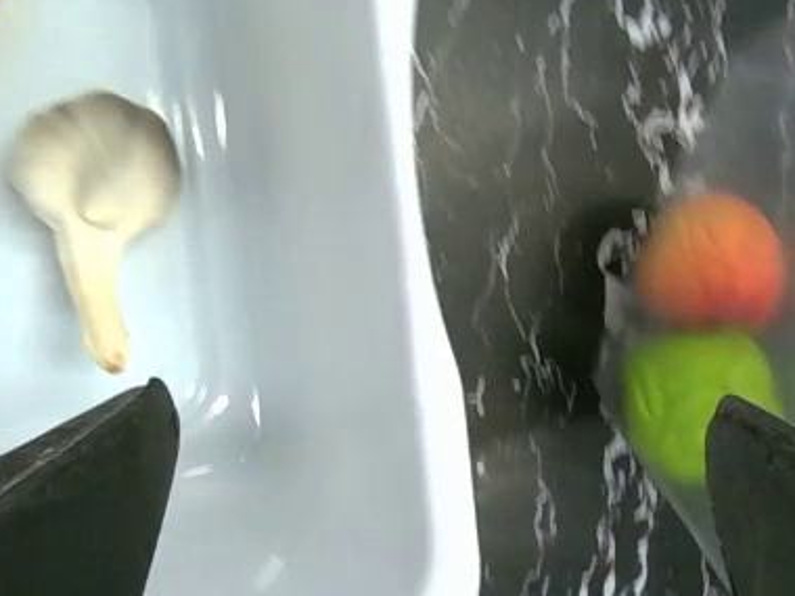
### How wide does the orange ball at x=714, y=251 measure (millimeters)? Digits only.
60

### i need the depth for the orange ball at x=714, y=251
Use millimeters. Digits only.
376

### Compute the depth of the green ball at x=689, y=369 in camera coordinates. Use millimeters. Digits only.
370

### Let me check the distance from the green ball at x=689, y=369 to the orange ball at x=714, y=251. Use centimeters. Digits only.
5.0

